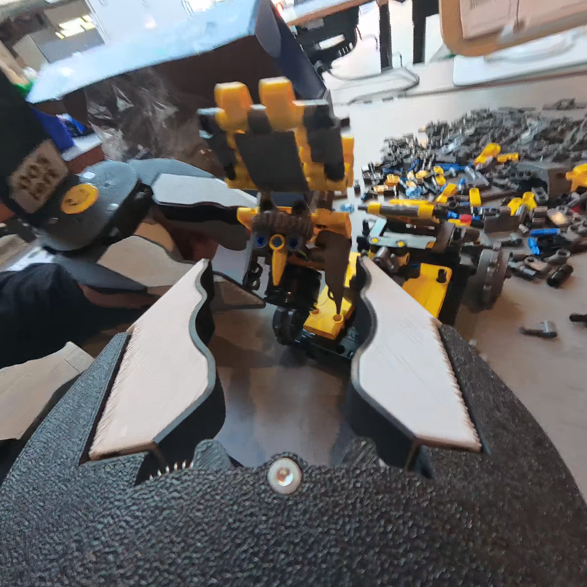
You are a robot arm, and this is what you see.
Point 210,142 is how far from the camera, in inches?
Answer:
4.4 in
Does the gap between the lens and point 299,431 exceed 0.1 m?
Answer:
Yes
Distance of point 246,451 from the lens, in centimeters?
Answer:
18.5 cm
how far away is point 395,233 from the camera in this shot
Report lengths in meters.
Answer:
0.251 m
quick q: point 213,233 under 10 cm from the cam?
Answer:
No
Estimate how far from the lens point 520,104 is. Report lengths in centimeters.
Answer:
37.8 cm
